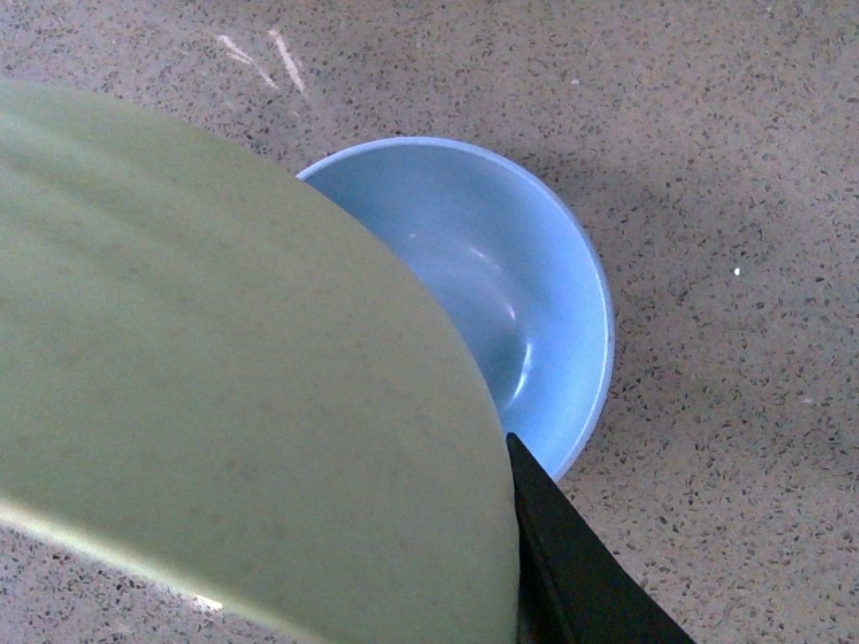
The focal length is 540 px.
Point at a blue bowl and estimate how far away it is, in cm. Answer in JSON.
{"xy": [490, 240], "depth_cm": 21.3}
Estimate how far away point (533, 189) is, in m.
0.177
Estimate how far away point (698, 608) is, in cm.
19.9
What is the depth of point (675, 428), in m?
0.208
